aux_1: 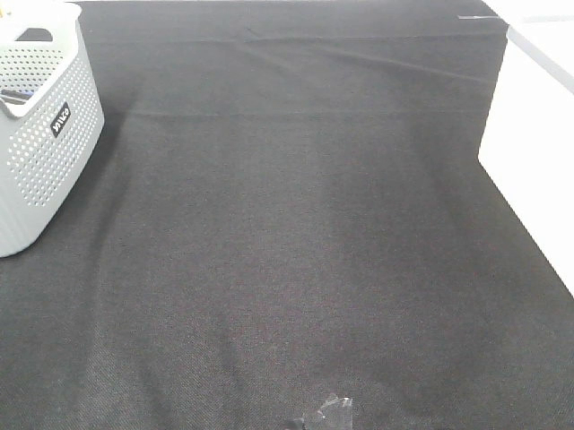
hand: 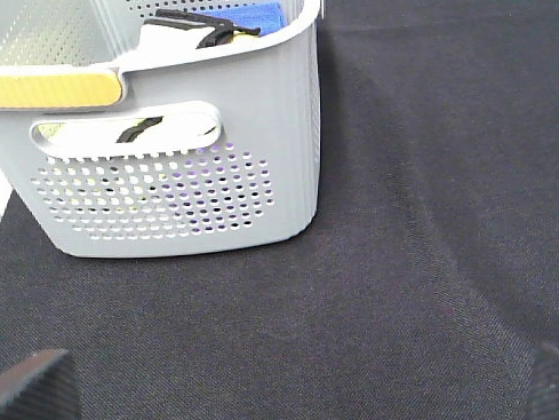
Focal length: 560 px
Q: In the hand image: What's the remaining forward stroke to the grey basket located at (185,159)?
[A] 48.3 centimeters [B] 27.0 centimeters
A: B
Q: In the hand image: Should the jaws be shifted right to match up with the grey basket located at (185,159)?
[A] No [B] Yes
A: A
